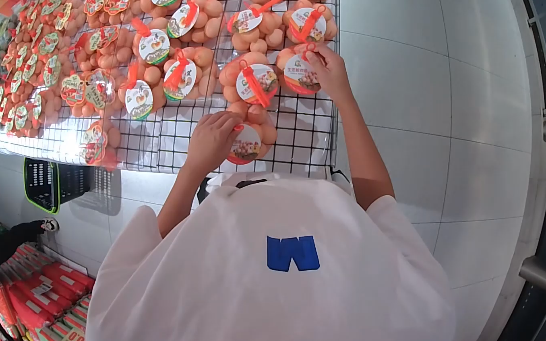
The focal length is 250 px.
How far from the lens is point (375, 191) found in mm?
402

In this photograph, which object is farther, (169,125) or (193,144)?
(169,125)

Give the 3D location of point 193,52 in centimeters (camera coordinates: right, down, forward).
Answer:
(-17.9, -25.8, 48.4)

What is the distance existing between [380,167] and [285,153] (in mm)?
223

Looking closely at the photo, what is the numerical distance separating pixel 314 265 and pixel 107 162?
62.5 cm

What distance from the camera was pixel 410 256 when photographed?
0.246 meters

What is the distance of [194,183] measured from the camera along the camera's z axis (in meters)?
0.434

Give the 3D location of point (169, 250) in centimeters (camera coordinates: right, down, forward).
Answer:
(-10.1, 7.9, 21.7)

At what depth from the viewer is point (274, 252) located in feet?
0.799

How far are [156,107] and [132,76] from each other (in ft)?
0.333

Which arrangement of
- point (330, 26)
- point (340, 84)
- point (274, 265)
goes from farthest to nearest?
1. point (330, 26)
2. point (340, 84)
3. point (274, 265)

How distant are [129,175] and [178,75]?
1.284m

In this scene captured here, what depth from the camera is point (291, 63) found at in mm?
440

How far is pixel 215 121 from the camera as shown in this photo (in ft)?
1.457

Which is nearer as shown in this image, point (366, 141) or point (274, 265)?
point (274, 265)

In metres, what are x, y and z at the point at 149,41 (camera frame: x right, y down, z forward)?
(-0.302, -0.305, 0.481)

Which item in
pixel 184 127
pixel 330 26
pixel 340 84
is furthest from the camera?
pixel 184 127

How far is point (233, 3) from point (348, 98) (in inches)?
16.07

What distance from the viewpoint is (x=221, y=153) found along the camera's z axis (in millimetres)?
457

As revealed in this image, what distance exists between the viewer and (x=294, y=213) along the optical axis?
0.998 ft

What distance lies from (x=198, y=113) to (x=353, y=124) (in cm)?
36.2

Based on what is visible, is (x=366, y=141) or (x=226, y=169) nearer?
(x=366, y=141)

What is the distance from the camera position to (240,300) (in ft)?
0.606
